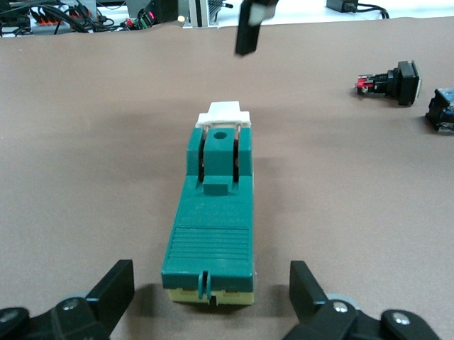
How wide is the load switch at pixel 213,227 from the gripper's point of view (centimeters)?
4.2
